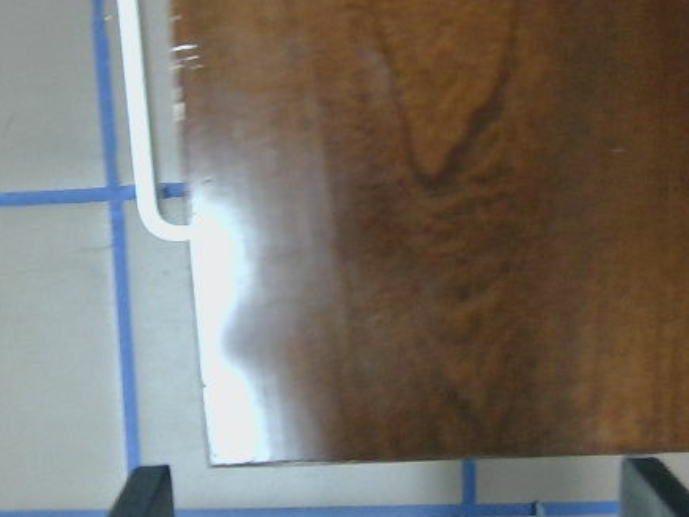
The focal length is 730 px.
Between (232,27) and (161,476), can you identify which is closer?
(161,476)

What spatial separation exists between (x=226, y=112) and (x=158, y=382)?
0.293 m

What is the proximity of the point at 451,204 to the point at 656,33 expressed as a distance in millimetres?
104

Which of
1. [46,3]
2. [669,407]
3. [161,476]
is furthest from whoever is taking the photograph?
[46,3]

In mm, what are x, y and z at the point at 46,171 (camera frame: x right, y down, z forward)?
(-209, -61, 507)

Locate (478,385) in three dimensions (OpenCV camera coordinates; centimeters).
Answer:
(5.5, 5.2, 30.7)

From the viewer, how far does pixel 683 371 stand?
0.305m

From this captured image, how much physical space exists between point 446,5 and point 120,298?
335 millimetres

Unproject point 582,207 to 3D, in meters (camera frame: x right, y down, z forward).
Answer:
(0.096, -0.021, 0.295)

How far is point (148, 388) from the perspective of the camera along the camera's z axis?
0.529 meters

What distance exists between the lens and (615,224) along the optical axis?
0.970 feet

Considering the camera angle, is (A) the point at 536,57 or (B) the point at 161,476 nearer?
(B) the point at 161,476

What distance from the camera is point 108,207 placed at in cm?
51.0

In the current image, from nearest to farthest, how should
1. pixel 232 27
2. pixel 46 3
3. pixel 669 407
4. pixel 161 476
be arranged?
pixel 161 476 < pixel 232 27 < pixel 669 407 < pixel 46 3

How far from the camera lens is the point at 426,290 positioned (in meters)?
0.301

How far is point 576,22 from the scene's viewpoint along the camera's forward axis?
0.283 meters

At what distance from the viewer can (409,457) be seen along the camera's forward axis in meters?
0.312

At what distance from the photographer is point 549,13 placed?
28.3cm

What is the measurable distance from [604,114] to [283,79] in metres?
0.128

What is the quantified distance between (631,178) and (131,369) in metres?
0.373

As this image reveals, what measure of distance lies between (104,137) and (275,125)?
25.5cm

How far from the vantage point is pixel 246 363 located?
306 mm

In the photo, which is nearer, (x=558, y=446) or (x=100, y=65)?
(x=558, y=446)
